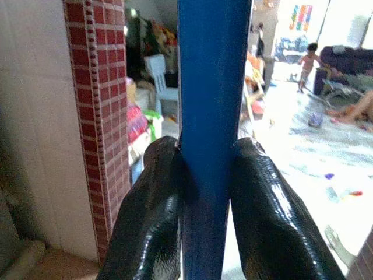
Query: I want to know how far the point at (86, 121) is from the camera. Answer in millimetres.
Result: 667
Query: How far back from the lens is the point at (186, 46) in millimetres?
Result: 73
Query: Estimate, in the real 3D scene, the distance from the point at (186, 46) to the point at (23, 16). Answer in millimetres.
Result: 724
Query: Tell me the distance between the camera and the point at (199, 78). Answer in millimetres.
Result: 72
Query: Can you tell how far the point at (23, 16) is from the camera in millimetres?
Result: 606
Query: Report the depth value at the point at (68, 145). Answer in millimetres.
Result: 737
